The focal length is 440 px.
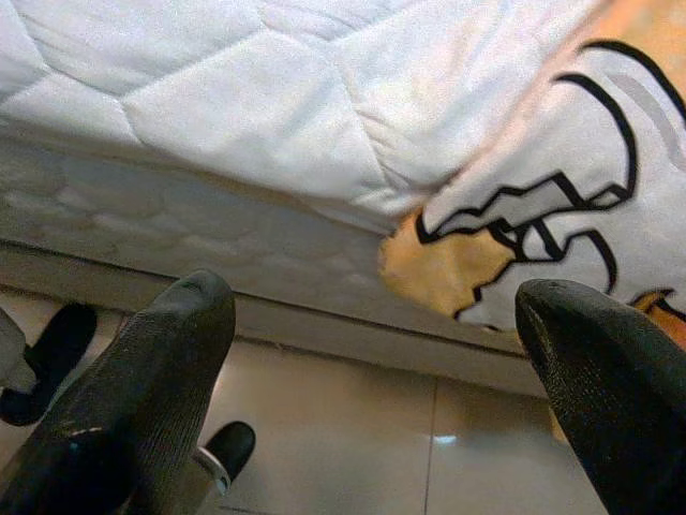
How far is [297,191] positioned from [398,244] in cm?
7.1

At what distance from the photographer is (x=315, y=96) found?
0.240 metres

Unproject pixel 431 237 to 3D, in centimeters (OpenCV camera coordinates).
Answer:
(5.5, -0.9, 27.0)

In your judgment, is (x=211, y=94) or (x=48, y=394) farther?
(x=48, y=394)

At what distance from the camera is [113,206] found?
1.124 ft

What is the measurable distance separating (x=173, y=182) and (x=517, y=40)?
22.8 centimetres

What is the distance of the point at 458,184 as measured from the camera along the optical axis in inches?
9.93

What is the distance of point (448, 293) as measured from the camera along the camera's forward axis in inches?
12.13

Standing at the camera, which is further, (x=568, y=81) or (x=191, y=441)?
(x=568, y=81)

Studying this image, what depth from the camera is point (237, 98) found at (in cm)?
23.4

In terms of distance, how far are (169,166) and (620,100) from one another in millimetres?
261

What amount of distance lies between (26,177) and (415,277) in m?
0.292

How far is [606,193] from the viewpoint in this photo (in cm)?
25.2

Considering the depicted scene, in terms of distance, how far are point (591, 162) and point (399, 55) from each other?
0.124 m

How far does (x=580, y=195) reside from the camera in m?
0.253

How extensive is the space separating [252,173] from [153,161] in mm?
65

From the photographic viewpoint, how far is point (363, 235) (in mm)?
315

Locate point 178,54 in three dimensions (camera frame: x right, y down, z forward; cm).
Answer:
(-8.5, -10.3, 22.7)

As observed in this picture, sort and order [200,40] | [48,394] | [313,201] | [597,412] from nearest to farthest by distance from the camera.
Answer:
[597,412] → [200,40] → [313,201] → [48,394]

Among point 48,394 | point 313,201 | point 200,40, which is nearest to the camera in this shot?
point 200,40

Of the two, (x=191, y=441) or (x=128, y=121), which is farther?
(x=128, y=121)

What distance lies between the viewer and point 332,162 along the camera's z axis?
0.252 meters

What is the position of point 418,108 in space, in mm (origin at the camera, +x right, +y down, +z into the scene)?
(43, -81, 246)
